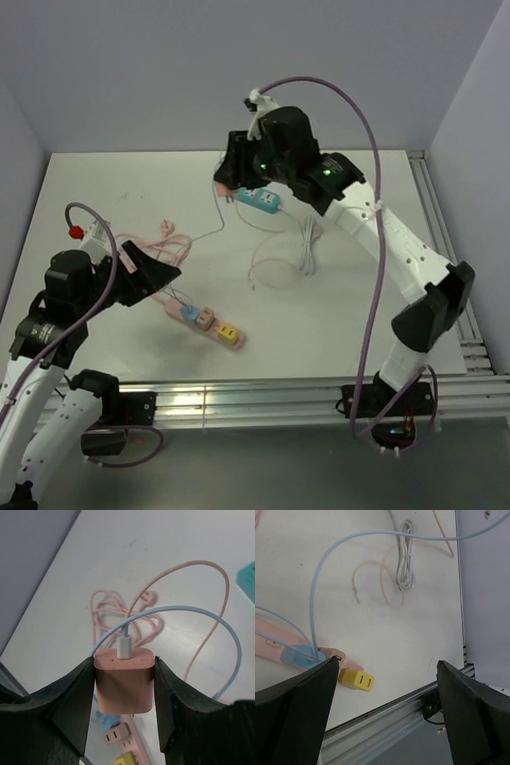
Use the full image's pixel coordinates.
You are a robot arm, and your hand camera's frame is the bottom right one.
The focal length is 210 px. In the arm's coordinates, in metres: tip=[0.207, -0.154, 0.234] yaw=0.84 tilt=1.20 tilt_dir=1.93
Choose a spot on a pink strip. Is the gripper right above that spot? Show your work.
Pink strip: pixel (258, 640)
Going straight down, the gripper lands at: (285, 660)
Error right in the image ≈ -0.026 m
Error up in the image ≈ 0.024 m
Image right, in the arm's axes = (cos(yaw), sin(yaw)) = (cos(0.84), sin(0.84)) = (0.667, 0.745)
Image up, in the arm's axes = (-sin(yaw), cos(yaw)) = (-0.745, 0.667)
Move = error right × image right + error up × image up = -0.026 × (0.667, 0.745) + 0.024 × (-0.745, 0.667) = (-0.035, -0.003) m
Goal = tip + move = (0.207, -0.154) + (-0.035, -0.003) = (0.172, -0.157) m
Distance to move = √((-0.035)² + (-0.003)²) = 0.035 m
Lined up (within 0.02 m)? 0.035 ≥ 0.02, so no
